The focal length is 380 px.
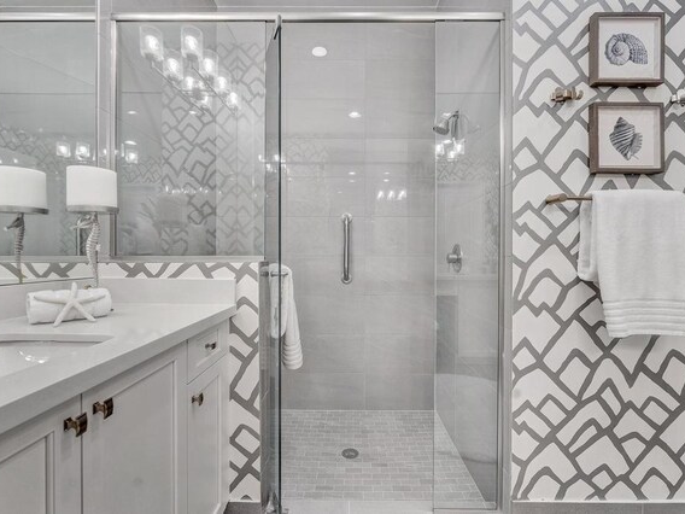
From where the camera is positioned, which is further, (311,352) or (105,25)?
(311,352)

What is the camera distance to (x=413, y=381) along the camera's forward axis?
2423 millimetres

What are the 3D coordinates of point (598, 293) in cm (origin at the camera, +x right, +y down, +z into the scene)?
(99, 14, 143)

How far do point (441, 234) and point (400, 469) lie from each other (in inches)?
49.7

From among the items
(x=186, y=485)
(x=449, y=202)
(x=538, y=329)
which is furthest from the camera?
(x=449, y=202)

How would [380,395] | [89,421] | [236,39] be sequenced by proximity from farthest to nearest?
[380,395], [236,39], [89,421]

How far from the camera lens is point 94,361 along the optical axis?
0.78 meters

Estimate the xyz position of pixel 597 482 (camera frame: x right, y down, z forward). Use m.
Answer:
(0.99, 0.87, 1.44)

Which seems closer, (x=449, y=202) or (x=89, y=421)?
(x=89, y=421)

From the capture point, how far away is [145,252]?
1.71m

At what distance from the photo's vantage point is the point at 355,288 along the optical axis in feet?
7.95

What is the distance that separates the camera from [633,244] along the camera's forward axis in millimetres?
1308

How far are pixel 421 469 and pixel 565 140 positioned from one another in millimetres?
1628

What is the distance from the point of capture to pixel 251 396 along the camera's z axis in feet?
5.19

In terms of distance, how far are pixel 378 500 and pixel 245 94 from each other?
1.92 metres

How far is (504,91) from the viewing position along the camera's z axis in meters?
1.47

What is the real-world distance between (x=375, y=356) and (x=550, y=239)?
4.45 ft

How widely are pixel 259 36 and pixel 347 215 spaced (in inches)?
42.5

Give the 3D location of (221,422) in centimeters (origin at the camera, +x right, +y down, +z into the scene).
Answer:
(-48, 65, 151)

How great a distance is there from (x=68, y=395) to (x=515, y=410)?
1.44 meters

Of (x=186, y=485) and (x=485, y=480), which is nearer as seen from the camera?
(x=186, y=485)

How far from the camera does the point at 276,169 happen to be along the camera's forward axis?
136 cm

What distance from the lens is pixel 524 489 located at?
1452 mm
